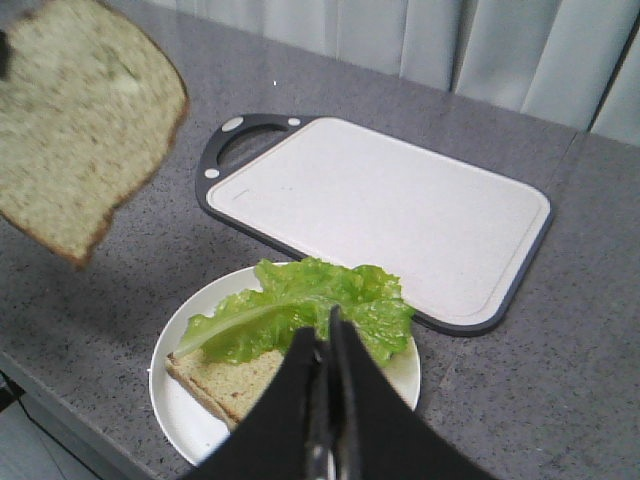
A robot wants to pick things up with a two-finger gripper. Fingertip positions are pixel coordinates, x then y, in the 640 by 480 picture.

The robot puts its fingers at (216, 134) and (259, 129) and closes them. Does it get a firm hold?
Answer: No

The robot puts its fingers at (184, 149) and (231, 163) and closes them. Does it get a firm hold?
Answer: No

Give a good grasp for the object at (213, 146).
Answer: [[215, 127], [253, 141]]

